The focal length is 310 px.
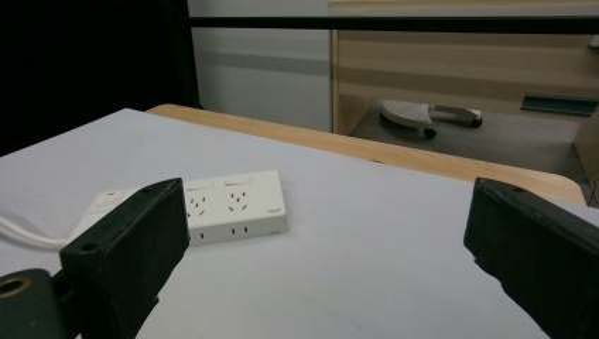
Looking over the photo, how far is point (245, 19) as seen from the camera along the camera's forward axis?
3.856ft

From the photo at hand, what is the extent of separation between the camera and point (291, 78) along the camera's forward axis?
5.244 feet

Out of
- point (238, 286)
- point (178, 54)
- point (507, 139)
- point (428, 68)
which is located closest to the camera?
point (238, 286)

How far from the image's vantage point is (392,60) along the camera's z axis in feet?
4.43

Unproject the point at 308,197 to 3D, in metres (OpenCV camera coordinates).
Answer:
(0.012, 0.033, 0.368)

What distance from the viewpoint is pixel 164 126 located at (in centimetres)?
57.3

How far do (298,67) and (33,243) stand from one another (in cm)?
138.9

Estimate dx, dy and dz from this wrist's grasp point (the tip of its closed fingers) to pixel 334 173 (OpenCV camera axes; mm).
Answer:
(38, -1, 296)

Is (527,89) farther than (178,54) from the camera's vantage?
No

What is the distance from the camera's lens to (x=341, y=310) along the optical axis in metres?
0.24

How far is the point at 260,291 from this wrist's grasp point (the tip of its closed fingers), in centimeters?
18.2

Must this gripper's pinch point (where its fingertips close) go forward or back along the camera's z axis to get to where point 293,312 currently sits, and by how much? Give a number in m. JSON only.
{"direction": "forward", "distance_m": 0.129}

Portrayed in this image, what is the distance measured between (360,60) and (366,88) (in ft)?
0.44

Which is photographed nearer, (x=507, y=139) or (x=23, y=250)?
(x=23, y=250)

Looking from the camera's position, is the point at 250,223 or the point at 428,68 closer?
the point at 250,223

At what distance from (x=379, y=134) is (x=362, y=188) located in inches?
60.70

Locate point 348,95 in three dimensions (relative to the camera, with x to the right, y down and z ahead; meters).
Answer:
(0.268, -0.403, 1.674)

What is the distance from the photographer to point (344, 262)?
282mm

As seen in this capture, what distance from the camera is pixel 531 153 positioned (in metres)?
1.58

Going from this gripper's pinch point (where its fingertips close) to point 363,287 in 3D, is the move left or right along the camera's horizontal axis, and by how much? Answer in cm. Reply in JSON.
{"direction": "right", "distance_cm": 4.6}

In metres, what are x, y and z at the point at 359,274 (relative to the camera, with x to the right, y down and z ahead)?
(0.053, 0.093, 0.269)

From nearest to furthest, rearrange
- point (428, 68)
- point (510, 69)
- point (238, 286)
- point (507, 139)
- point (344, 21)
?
1. point (238, 286)
2. point (344, 21)
3. point (510, 69)
4. point (428, 68)
5. point (507, 139)

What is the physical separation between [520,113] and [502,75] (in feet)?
0.55

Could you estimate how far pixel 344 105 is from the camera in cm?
165.1

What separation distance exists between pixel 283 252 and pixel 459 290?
155mm

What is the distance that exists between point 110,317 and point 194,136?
498mm

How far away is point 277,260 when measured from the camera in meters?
0.29
